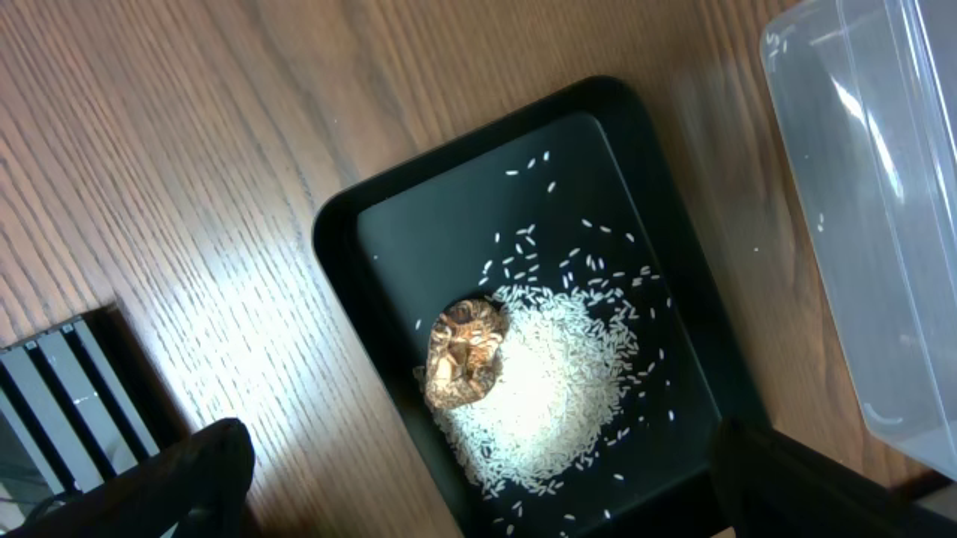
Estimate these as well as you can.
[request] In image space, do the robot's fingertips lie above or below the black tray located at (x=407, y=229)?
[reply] In the picture, the robot's fingertips are below the black tray located at (x=407, y=229).
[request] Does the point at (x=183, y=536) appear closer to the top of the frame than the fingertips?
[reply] No.
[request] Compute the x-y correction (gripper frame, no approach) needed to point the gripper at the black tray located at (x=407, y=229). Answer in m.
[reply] Go 0.043 meters left and 0.032 meters down.
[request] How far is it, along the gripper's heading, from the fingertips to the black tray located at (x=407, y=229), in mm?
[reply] About 195 millimeters along the axis.
